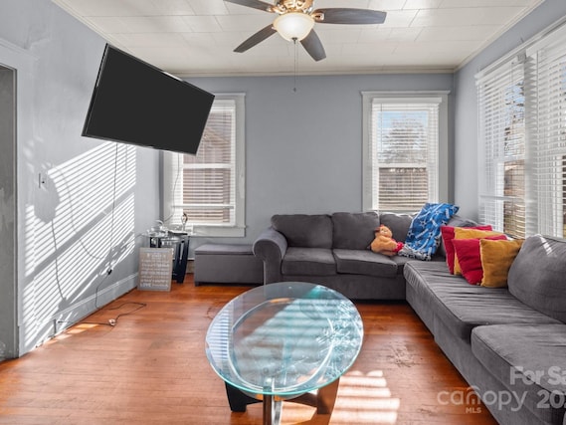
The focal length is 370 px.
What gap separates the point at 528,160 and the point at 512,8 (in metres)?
1.23

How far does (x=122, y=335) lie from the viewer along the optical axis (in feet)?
9.49

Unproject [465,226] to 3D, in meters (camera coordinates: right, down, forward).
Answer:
(1.72, 0.13, 3.44)

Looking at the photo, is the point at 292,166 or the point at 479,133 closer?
the point at 479,133

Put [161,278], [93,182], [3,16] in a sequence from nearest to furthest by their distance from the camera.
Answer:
1. [3,16]
2. [93,182]
3. [161,278]

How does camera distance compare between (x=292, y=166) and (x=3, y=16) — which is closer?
(x=3, y=16)

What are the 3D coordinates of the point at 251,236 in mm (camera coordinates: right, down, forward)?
(-404, 305, 4734)

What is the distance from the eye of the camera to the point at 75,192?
3.15 metres

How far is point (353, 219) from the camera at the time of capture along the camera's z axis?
4.26 meters

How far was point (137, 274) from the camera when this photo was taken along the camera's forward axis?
170 inches

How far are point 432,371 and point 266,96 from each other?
3573 mm

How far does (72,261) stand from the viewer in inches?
123

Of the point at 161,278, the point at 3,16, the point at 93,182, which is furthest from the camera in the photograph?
the point at 161,278

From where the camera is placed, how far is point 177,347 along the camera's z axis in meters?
2.67

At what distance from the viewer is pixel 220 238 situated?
187 inches

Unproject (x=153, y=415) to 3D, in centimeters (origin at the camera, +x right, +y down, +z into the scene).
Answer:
(-65, 102, 188)

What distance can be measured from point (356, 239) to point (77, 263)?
9.09 feet

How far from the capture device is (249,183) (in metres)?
4.68

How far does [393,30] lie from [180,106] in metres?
2.07

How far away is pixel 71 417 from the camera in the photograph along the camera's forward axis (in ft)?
6.18

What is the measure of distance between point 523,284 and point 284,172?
296cm

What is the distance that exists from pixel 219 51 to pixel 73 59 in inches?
55.0

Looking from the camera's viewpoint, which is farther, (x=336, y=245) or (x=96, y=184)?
(x=336, y=245)
